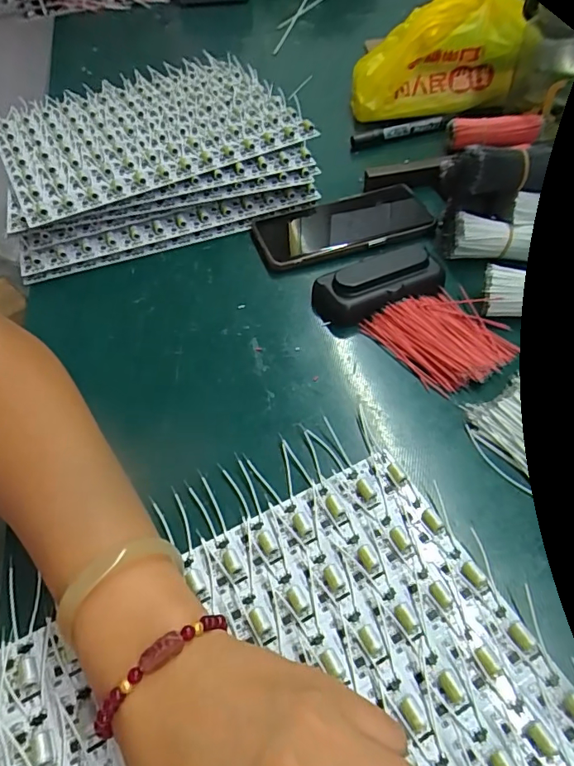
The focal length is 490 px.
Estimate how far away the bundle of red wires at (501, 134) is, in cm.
52.1
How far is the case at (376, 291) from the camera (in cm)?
40.1
